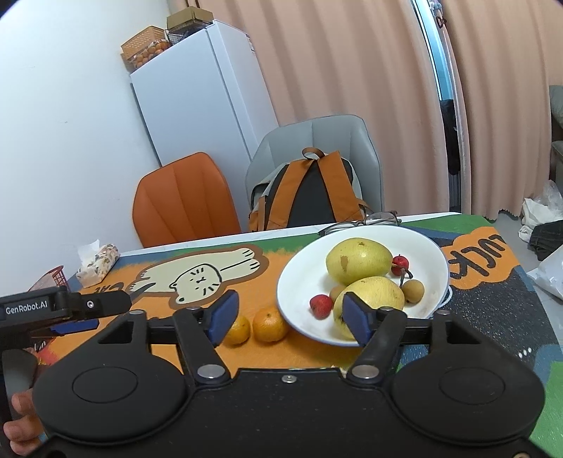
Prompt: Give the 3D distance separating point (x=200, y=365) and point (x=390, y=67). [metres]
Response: 1.499

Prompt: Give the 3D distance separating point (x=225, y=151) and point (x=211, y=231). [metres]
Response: 0.363

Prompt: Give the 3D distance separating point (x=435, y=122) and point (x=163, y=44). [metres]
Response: 1.463

